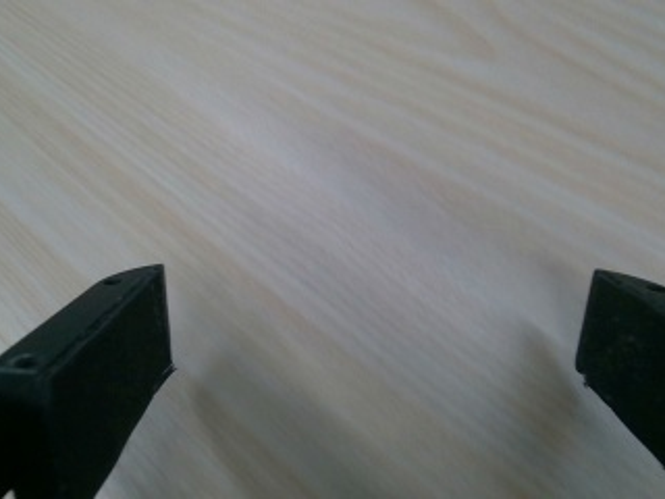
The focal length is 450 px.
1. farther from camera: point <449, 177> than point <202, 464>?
yes
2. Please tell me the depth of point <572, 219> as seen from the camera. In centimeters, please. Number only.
12.0
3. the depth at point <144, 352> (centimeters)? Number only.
7.8
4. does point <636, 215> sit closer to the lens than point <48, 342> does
no
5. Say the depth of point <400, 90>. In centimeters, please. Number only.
14.0
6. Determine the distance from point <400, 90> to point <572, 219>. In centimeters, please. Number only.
6.3
